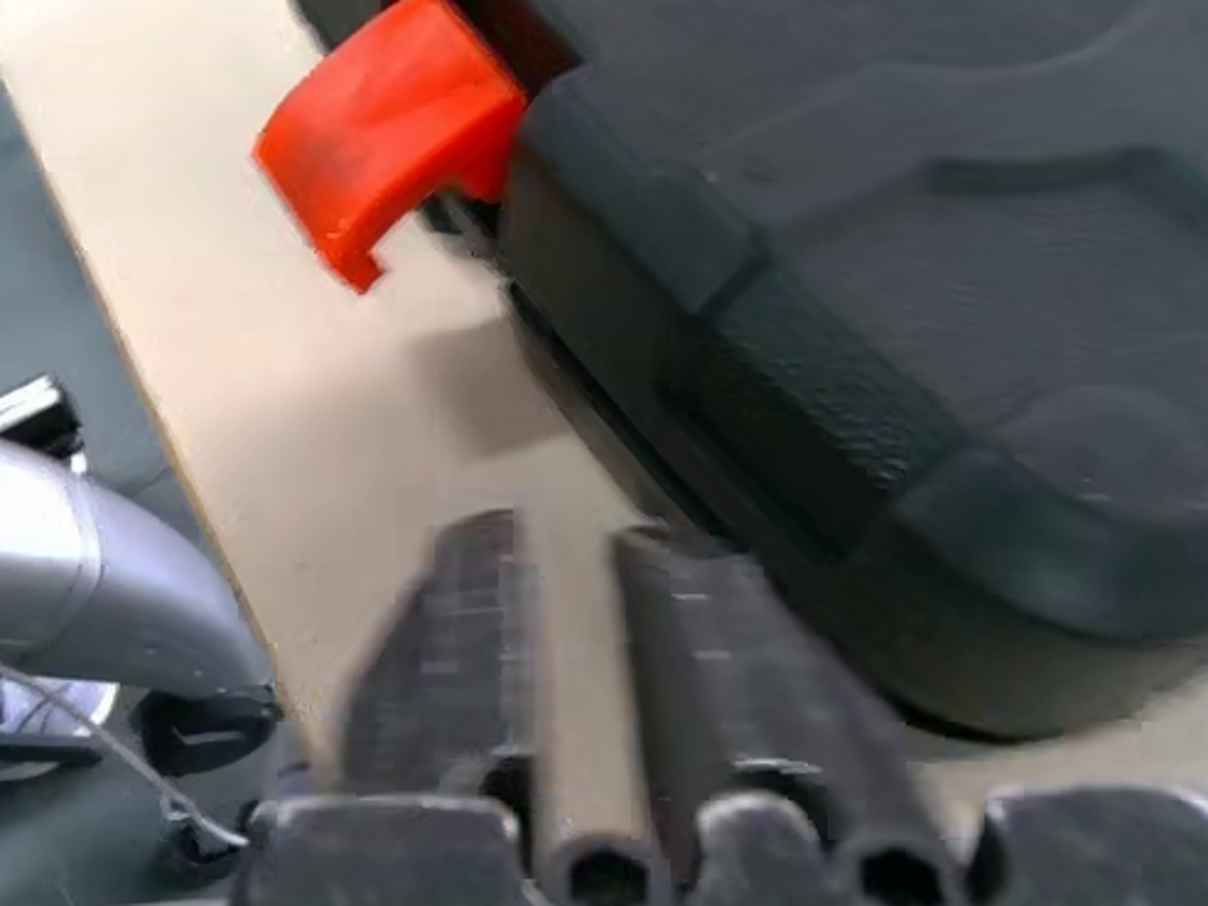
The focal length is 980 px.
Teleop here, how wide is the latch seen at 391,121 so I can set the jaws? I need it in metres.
0.04 metres wide.
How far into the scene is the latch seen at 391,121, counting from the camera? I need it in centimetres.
Its depth is about 14 centimetres.
